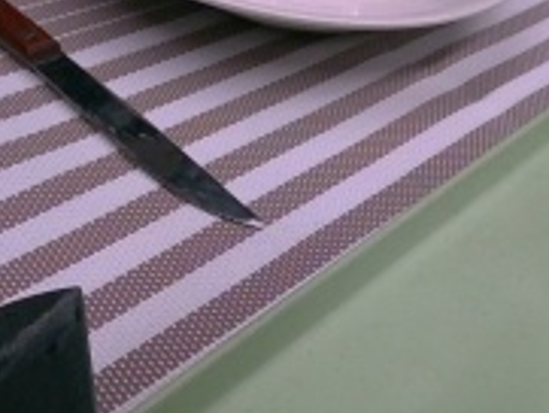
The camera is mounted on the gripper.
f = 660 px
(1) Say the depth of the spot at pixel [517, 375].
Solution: 174 mm.
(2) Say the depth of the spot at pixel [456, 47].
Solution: 299 mm.
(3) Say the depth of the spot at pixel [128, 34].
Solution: 278 mm.
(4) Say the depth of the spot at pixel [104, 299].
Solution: 186 mm.
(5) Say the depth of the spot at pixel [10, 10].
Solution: 265 mm.
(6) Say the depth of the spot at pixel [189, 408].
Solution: 158 mm.
